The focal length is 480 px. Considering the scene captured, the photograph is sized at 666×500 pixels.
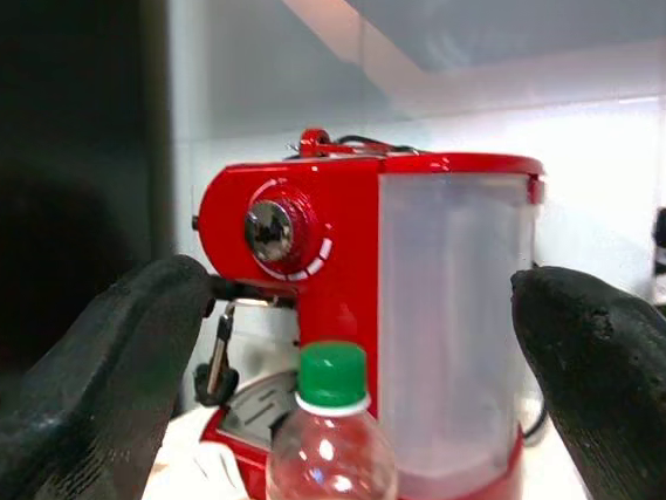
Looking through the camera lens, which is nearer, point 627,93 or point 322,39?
point 627,93

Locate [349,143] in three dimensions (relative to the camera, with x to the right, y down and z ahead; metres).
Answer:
(0.018, -0.121, 0.532)

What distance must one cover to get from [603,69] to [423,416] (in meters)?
0.333

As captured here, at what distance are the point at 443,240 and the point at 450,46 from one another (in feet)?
0.910

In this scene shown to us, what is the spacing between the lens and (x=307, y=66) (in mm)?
562

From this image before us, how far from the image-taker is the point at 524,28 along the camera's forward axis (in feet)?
1.423

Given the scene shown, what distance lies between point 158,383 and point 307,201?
0.822 ft

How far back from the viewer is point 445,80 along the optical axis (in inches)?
18.80

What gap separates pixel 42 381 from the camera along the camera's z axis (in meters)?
0.059

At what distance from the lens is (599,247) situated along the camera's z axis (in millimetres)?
414

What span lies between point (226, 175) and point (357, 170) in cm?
12.0

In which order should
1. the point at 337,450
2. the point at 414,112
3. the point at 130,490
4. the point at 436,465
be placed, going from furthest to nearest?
the point at 414,112, the point at 436,465, the point at 337,450, the point at 130,490

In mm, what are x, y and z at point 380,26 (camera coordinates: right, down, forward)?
(52, -245, 507)

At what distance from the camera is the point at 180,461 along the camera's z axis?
38.7 cm

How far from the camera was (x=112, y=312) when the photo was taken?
68mm

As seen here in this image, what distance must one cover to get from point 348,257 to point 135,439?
0.243 m

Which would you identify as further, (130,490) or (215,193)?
(215,193)

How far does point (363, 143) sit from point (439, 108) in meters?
0.089

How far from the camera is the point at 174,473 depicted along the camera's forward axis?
1.261ft

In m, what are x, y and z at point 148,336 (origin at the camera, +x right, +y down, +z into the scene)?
(-0.028, 0.013, 0.071)

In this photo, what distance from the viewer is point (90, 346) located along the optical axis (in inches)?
2.48

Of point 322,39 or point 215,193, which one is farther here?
point 322,39

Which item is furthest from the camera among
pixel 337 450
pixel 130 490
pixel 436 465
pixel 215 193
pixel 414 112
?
pixel 414 112
